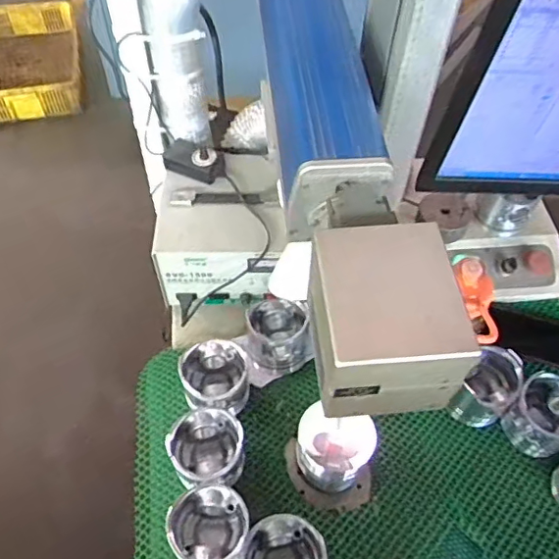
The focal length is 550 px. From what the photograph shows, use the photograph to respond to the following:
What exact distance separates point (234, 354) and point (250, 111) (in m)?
0.387

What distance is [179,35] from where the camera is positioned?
2.505ft

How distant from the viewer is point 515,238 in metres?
0.907

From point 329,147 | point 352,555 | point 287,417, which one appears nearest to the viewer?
point 329,147

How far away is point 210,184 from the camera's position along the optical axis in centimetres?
83.7

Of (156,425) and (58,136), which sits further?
(58,136)

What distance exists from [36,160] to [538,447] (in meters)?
1.947

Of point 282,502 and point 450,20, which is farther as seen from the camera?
point 282,502

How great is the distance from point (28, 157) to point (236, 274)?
5.197 ft

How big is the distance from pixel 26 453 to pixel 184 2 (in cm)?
125.8

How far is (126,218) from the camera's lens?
1954 mm

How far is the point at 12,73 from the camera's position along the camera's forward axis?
88.95 inches

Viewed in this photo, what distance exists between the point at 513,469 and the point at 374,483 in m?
0.195

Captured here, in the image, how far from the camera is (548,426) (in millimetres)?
753

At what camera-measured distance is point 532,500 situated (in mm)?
717

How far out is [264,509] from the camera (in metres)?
0.698

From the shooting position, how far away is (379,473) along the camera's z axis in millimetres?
717

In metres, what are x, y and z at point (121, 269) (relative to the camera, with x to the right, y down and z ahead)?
(-0.547, -0.036, 1.896)

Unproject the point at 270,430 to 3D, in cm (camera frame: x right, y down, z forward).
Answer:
(-1.3, 20.7, 75.4)

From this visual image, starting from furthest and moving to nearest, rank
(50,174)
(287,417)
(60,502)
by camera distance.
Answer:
1. (50,174)
2. (60,502)
3. (287,417)

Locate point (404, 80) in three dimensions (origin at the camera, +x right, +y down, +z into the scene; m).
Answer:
(0.126, -0.200, 0.554)

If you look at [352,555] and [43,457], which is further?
[43,457]

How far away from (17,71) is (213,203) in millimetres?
1919
